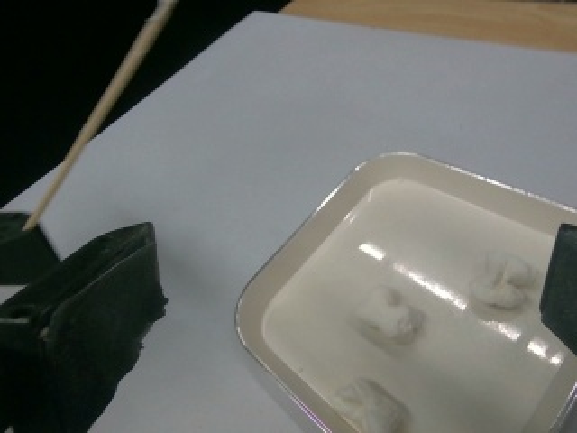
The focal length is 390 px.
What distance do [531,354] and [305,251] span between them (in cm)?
12.6

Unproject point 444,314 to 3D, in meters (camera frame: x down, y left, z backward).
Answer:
(0.048, -0.077, -0.188)

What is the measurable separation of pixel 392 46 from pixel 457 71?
7.8 cm

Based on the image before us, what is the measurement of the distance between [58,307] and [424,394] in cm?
16.0

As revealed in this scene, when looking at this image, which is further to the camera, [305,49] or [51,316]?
[305,49]

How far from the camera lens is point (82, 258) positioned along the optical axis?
7.2 cm

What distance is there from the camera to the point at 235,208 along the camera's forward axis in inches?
11.57

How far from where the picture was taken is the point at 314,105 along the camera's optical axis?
338 millimetres

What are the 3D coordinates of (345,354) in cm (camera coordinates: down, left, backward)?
(6.9, -2.9, -19.5)

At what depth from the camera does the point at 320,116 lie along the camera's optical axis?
1.069 ft

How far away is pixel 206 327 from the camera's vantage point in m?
0.238

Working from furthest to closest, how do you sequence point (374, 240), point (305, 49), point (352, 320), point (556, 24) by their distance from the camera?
point (305, 49)
point (556, 24)
point (374, 240)
point (352, 320)

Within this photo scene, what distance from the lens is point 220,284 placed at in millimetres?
255

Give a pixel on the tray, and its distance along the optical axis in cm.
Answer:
[289,271], 23.3 cm

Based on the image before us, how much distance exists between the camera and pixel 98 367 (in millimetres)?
66

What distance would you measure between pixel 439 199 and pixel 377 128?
3.37 inches

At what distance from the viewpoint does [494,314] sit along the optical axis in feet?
0.586

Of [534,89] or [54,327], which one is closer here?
[54,327]
